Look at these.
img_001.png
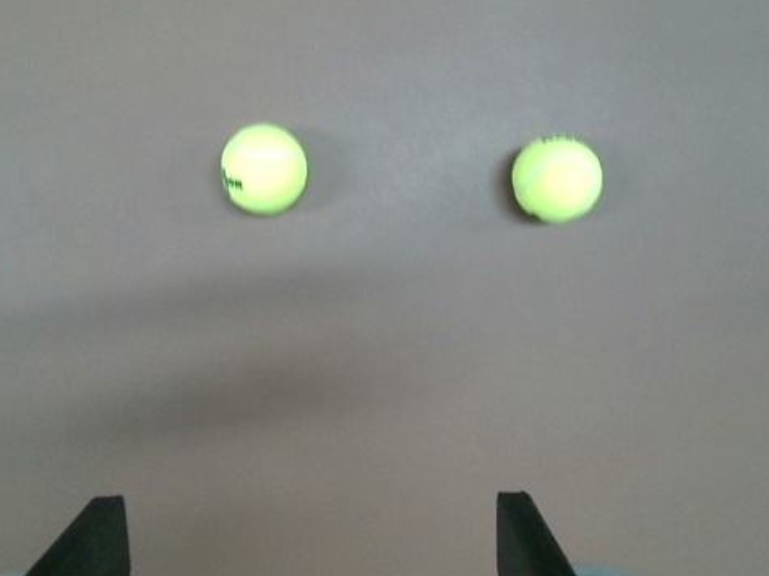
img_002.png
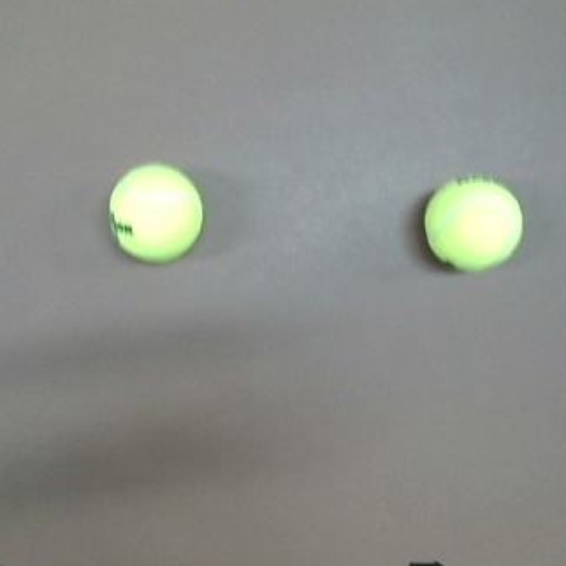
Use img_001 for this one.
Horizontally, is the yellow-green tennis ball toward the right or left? Left.
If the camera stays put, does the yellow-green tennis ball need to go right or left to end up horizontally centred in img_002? Right.
